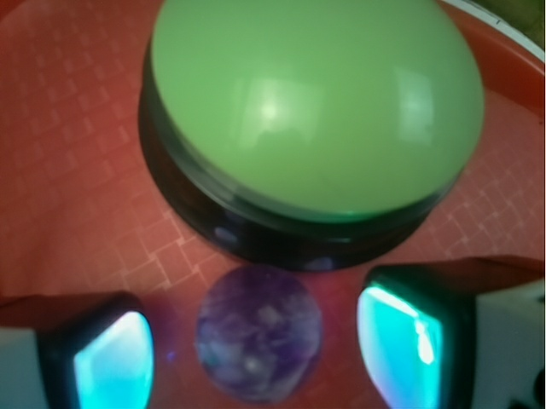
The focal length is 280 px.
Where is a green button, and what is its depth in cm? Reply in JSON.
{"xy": [316, 102], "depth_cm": 4.8}
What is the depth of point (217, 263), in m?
0.076
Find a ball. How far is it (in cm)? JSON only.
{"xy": [258, 333], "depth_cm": 4.8}
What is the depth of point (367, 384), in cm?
7.1
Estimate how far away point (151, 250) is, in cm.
7.6
